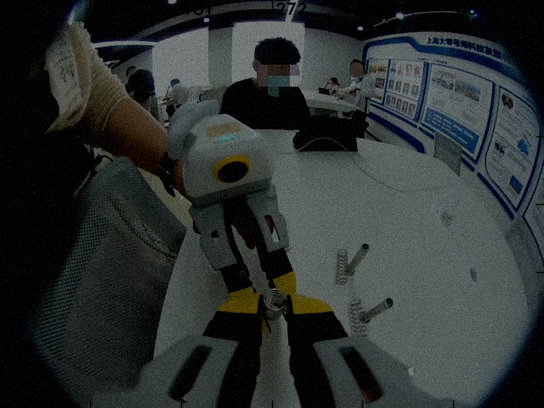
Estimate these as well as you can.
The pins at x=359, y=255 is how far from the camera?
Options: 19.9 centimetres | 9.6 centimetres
19.9 centimetres
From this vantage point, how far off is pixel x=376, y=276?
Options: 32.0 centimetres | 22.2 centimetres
22.2 centimetres
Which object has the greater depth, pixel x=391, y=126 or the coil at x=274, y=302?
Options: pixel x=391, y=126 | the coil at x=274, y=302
pixel x=391, y=126
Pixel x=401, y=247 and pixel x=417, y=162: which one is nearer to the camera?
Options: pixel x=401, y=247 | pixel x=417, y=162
pixel x=401, y=247
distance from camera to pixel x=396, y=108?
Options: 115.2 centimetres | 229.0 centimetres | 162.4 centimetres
229.0 centimetres
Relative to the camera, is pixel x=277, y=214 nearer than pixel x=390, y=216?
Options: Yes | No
Yes
